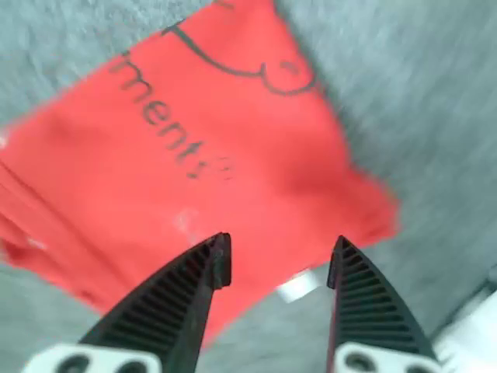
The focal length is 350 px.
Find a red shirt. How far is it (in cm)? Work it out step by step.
Position in the image: (194, 117)
Opposite edges: (42, 277), (326, 101)
Apparent size = √((326 - 42)² + (277 - 101)²) = 334 px
True size ≈ 20.1 cm
Depth = focal length × true size / apparent size = 350 × 20.1 / 334 = 21.1 cm
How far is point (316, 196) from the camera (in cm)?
20.7
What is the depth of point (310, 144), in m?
0.20
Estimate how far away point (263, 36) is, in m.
0.19
